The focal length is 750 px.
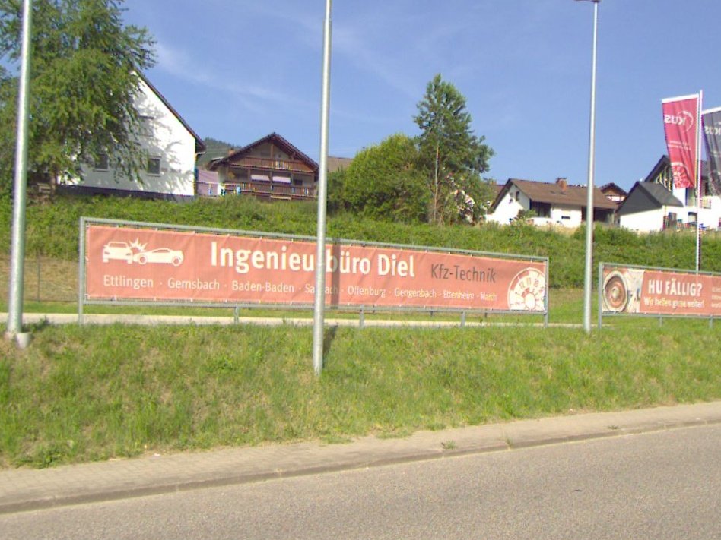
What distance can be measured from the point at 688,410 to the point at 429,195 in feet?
141

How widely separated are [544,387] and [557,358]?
3.01 feet

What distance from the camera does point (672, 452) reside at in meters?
8.25

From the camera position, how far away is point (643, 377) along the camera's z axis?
12.8 metres

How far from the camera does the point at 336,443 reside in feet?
25.8

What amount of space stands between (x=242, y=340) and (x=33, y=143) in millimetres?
41151

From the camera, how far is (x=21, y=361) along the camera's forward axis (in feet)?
25.0

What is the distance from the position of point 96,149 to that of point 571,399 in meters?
37.6

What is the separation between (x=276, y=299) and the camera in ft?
34.1

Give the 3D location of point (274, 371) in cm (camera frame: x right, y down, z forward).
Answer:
(-104, 118, 896)

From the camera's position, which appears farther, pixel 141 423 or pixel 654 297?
pixel 654 297

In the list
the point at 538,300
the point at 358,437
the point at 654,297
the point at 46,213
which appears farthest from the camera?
the point at 46,213

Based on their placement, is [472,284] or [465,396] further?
[472,284]

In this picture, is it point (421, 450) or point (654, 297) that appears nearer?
point (421, 450)

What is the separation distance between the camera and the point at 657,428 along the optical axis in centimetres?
990

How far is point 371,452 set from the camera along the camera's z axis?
301 inches

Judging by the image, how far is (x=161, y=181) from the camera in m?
52.4

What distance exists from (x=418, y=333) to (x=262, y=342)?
286cm

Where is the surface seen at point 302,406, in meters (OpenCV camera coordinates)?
(-0.70, 1.55, 8.77)

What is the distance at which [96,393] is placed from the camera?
7706mm

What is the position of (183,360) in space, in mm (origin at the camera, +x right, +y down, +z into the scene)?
(-2056, 1007, 8540)

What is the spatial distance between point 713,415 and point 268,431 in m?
6.79

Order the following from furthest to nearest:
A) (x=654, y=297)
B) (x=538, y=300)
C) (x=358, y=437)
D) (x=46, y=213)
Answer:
(x=46, y=213) → (x=654, y=297) → (x=538, y=300) → (x=358, y=437)
